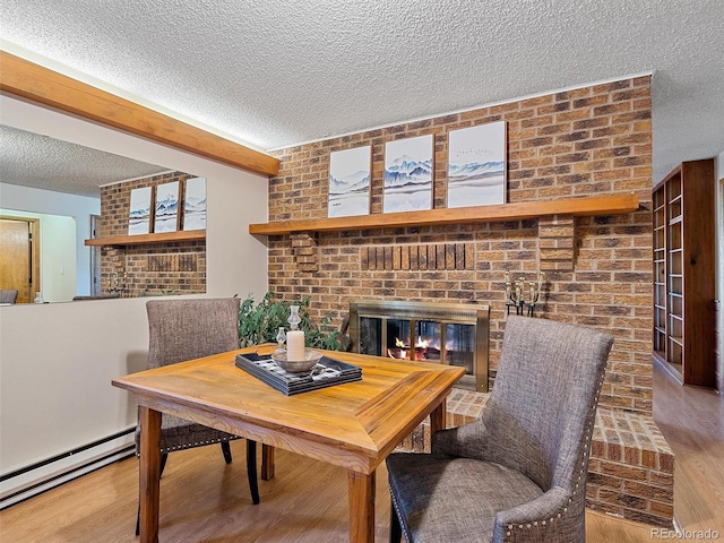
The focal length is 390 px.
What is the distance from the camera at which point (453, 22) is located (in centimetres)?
180

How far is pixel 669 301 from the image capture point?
15.4ft

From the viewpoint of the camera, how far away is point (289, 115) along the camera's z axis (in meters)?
2.89

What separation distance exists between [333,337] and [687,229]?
12.5 feet

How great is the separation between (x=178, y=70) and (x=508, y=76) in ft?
6.36

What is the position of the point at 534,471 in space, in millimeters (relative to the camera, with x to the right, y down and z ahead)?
(567, 656, 1271)

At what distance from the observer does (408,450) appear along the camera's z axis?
8.11 ft

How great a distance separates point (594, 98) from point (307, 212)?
2.27 m

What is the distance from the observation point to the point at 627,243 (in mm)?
2332

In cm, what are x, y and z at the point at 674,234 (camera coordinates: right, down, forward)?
(367, -43, 454)

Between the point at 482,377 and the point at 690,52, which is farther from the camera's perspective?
the point at 482,377

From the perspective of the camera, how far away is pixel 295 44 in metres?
1.99

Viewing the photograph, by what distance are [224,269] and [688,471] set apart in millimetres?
3417

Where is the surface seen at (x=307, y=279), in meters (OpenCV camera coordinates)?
(-0.49, 0.08, 3.49)

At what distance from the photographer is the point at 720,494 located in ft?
6.68

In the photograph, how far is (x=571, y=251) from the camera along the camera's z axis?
7.84ft

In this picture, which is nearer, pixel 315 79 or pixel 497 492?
pixel 497 492

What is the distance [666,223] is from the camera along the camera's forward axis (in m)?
4.70

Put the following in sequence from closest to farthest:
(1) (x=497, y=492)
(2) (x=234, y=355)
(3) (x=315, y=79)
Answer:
(1) (x=497, y=492) < (2) (x=234, y=355) < (3) (x=315, y=79)

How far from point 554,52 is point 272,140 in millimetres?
2274

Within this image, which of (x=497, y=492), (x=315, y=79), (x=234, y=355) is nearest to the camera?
(x=497, y=492)

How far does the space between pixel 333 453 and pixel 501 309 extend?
6.43 feet

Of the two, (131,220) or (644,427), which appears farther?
(131,220)
